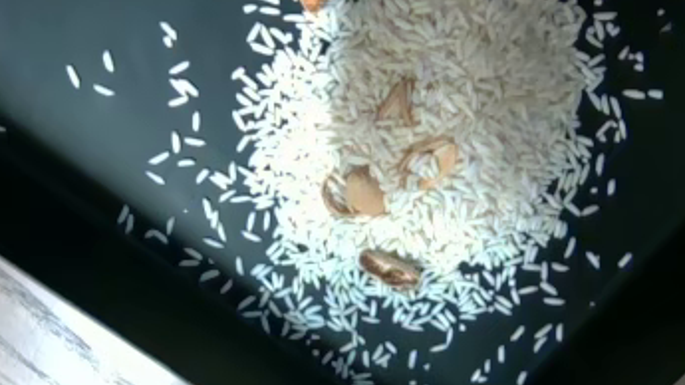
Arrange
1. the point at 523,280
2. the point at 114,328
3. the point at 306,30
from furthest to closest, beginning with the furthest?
1. the point at 523,280
2. the point at 306,30
3. the point at 114,328

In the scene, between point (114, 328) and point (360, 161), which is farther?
point (360, 161)

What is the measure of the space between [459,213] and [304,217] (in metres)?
0.05

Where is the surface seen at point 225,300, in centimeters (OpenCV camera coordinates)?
(-4.0, 3.7, 21.5)

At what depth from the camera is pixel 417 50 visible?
0.20 meters

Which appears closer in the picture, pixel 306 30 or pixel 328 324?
pixel 306 30

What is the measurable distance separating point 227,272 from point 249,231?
0.02 meters

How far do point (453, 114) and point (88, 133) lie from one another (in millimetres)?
113

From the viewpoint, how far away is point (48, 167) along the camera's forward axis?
7.97 inches

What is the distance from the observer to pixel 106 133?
7.91 inches

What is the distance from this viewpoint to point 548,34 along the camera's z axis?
20.0 cm

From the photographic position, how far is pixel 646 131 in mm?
209

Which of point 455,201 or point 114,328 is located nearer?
point 114,328

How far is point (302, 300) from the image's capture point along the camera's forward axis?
8.50 inches

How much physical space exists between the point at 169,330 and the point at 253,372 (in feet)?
0.10

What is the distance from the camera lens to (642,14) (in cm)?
20.1

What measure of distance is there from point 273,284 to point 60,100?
0.290ft

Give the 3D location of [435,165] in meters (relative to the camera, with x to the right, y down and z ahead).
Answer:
(0.029, -0.008, 0.205)

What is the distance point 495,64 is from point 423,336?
0.303 feet

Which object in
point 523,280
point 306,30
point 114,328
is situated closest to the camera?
point 114,328

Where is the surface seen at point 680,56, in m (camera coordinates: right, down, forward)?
(0.103, -0.041, 0.204)

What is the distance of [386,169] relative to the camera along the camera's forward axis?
204 mm

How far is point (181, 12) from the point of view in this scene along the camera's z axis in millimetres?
194
